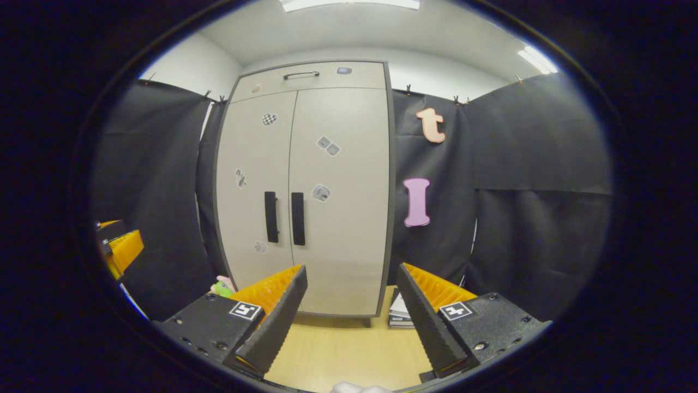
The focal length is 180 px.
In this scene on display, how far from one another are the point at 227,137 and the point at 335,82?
0.38 m

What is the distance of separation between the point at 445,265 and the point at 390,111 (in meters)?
1.15

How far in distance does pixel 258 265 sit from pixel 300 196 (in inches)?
11.79

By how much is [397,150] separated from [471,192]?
0.60m

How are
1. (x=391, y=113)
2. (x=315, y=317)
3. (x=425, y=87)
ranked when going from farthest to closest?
(x=425, y=87) → (x=315, y=317) → (x=391, y=113)

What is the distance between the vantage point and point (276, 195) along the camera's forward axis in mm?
430

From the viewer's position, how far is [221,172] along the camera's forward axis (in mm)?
416

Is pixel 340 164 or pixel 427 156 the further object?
pixel 427 156

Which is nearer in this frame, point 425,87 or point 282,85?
point 282,85

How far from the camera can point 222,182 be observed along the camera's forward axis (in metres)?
0.42

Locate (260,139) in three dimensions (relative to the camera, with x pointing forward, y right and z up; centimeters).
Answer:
(41.3, -25.0, 19.3)

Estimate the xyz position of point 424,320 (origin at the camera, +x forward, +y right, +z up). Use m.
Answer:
(0.072, 0.043, -0.079)

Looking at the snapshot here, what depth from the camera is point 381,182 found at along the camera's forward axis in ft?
1.39

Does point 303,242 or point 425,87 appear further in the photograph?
point 425,87

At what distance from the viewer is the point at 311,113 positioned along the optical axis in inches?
16.10

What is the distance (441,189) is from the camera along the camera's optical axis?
98.2 cm

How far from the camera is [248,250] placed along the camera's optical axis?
1.479 ft

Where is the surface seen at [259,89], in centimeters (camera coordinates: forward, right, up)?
(40.4, -29.8, 41.3)

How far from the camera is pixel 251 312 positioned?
0.06 m

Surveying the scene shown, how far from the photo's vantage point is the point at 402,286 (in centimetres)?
12.8

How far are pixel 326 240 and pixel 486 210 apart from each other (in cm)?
102.7

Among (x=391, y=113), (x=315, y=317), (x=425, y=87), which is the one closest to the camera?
(x=391, y=113)

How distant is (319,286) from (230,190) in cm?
41.9
